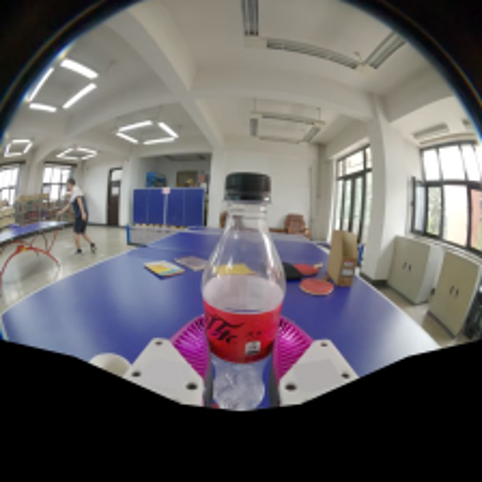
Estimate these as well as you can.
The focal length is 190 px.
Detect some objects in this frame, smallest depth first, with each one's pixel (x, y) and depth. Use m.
1. red table tennis paddle: [313, 287]; 0.784 m
2. cardboard box: [343, 259]; 0.816 m
3. yellow and blue booklet: [162, 267]; 0.903 m
4. black pouch: [291, 272]; 0.942 m
5. red table tennis paddle: [306, 270]; 1.000 m
6. blue folding partition: [183, 205]; 6.450 m

